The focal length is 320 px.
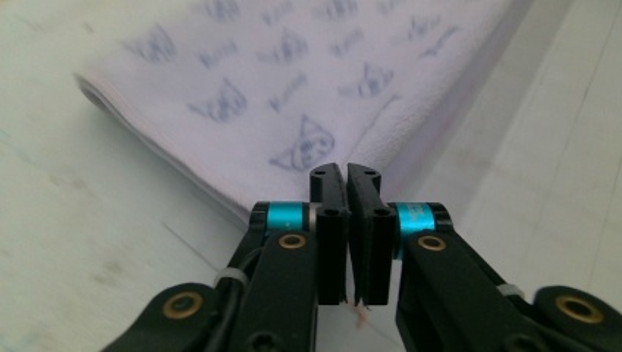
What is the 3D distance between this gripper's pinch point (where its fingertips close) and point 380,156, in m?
0.048

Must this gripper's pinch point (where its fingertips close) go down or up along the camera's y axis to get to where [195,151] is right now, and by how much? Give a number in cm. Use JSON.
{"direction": "up", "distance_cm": 2.0}

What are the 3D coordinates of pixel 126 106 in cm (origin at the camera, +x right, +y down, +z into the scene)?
(-9.6, -3.7, 16.5)

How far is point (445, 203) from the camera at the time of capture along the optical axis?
152 mm

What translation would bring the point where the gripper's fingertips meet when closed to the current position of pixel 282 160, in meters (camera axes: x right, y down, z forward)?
(-0.024, -0.015, 0.051)

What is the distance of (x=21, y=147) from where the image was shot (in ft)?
0.578

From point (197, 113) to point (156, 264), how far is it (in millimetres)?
82

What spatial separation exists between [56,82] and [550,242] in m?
0.292

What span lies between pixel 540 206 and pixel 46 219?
9.34 inches

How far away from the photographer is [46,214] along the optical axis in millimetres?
154

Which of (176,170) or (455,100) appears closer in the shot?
(176,170)

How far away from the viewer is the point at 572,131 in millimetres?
173

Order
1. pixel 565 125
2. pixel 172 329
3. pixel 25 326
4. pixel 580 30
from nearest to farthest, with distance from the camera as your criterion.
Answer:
pixel 172 329 → pixel 25 326 → pixel 565 125 → pixel 580 30

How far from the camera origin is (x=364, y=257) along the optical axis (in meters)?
0.081

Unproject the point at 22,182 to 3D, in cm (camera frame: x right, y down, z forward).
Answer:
(-15.0, 0.3, 16.4)

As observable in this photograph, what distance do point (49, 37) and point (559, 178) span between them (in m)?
0.339

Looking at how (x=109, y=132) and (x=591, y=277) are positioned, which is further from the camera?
(x=109, y=132)

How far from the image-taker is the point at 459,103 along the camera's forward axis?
0.610ft

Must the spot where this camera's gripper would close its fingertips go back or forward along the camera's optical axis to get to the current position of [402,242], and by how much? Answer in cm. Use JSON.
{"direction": "back", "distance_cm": 3.3}

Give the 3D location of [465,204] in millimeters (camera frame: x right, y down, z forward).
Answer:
(74, 14, 152)

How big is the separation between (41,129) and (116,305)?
12.1 cm

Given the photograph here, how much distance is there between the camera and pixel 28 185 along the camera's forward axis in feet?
0.534

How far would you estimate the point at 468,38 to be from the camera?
0.661 feet

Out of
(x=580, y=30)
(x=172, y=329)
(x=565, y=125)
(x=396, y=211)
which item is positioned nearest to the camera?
(x=172, y=329)

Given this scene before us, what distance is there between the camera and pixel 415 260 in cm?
6.7

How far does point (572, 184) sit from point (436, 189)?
6.8cm
